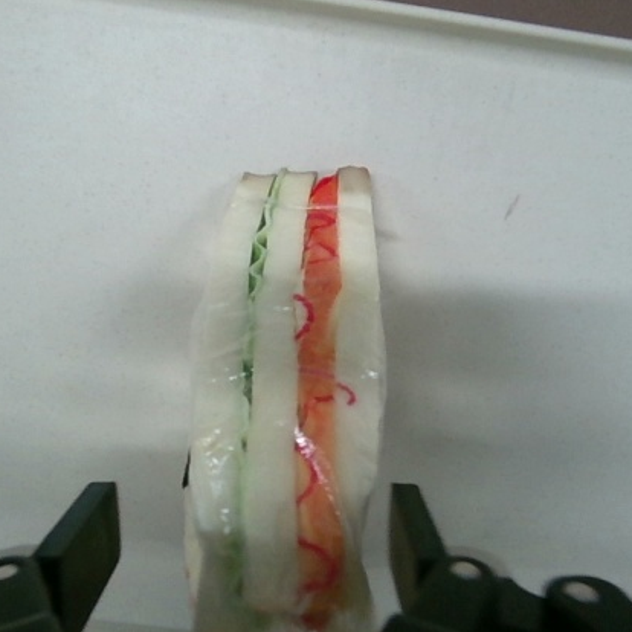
how much do we shift the wrist sideways to center the fingers on the sandwich seen at [290, 414]
[cm] Use signs: + is right.
=> 0.9
To aim at the sandwich seen at [290, 414], must I shift up or down in what my camera sees?
=> up
